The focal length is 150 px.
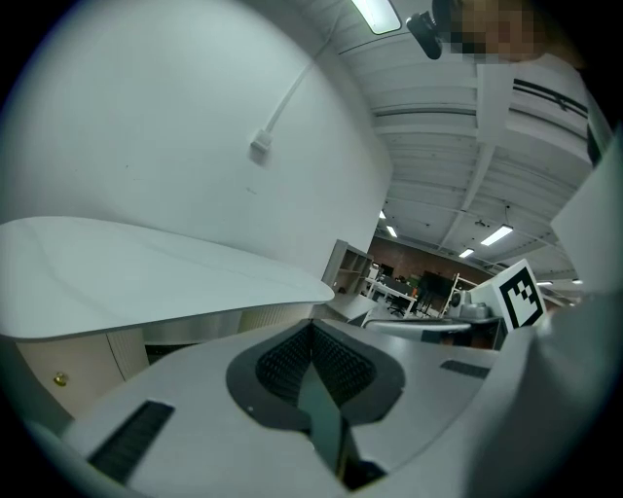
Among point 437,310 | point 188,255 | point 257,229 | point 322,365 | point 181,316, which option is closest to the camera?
point 322,365

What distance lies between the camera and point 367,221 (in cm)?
181.7

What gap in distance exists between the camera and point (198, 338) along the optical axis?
703mm

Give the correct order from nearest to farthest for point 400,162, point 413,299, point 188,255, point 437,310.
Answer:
1. point 188,255
2. point 400,162
3. point 413,299
4. point 437,310

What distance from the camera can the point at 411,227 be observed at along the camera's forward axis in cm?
422.3

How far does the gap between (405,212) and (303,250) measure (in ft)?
12.034

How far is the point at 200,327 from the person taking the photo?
0.700 metres

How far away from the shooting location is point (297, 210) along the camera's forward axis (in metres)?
0.969

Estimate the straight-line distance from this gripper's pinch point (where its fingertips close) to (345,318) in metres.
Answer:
1.319

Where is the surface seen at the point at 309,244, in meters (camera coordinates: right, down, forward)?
(-0.010, -0.034, 1.153)

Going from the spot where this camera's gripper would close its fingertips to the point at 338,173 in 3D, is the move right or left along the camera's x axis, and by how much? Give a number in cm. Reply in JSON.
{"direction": "right", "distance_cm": 22.6}

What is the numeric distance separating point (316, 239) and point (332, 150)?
2.391 feet

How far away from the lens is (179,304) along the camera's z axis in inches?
7.93

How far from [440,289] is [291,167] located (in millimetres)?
6177

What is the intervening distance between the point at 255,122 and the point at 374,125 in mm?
1431

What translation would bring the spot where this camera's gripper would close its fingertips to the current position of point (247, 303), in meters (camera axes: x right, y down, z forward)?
(-0.151, 0.073, 0.200)

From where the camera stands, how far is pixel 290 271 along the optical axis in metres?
0.727

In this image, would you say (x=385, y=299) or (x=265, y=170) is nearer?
(x=265, y=170)

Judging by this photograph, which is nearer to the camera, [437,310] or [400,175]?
[400,175]

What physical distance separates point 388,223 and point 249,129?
15.544 feet

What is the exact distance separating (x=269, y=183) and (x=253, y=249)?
1.279ft

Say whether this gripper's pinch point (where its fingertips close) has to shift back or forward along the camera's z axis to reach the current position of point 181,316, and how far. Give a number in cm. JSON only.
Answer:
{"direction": "forward", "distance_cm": 7.1}

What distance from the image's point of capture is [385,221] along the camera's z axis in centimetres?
425.5

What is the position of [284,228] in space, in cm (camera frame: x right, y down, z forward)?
(-16.7, -13.6, 94.1)

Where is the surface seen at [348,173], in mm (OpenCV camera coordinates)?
(343, -689, 1233)

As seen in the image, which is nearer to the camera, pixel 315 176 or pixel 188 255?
pixel 188 255

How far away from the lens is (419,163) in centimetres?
174.0
